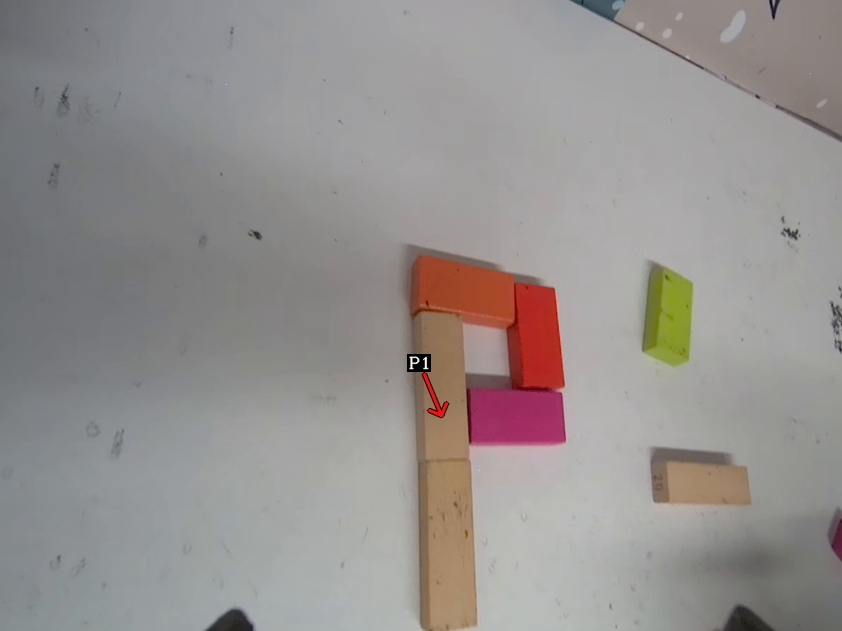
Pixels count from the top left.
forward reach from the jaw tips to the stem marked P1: 0.15 m.
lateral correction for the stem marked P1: 0.02 m to the left.
